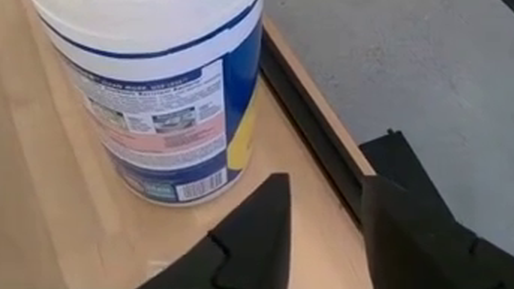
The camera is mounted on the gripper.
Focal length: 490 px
<question>How far to the left or right of where the gripper is pointing is the blue label located at 162,122? (in centimetres) No need to be exact. Leave out the unit. Use signs: + is right.</question>
<answer>-7</answer>
<question>Would the blue label located at 162,122 remain out ahead of the end effector after it moves 6cm forward? Return a boolean.</question>
<answer>true</answer>
